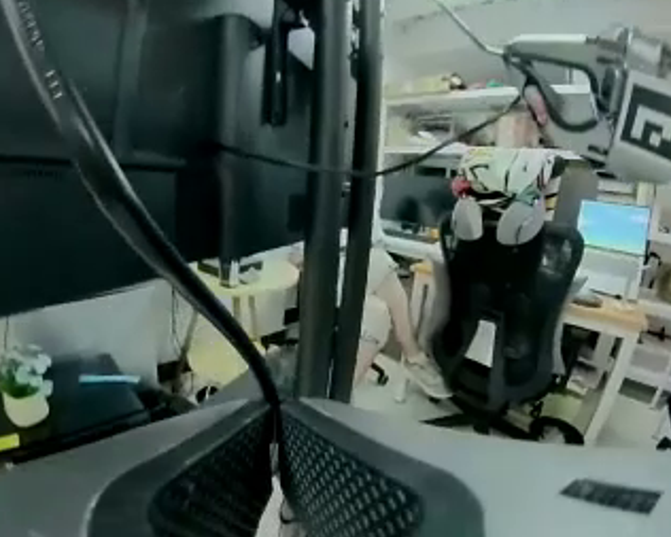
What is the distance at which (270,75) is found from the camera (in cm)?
38.0

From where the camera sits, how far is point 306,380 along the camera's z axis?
485 mm

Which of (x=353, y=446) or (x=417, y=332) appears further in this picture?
(x=417, y=332)

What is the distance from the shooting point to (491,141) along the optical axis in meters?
2.610

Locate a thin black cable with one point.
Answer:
[85,145]

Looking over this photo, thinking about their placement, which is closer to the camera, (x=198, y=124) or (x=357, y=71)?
(x=198, y=124)

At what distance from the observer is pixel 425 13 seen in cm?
268.0

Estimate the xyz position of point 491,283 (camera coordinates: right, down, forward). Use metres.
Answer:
(0.573, 0.061, 1.157)

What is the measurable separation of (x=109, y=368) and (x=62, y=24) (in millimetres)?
1020

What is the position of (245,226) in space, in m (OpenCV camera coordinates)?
(-0.116, -0.054, 0.399)

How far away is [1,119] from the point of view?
0.428 feet

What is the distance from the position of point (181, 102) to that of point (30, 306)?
0.819ft

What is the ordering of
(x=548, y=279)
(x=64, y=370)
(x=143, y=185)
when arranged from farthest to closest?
(x=548, y=279) > (x=64, y=370) > (x=143, y=185)

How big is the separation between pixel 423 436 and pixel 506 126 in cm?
293.0

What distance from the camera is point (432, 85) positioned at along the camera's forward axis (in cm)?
235.2

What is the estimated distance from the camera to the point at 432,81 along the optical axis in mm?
2345

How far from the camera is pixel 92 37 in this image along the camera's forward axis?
17.7 centimetres

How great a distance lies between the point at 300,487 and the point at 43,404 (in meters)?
0.915
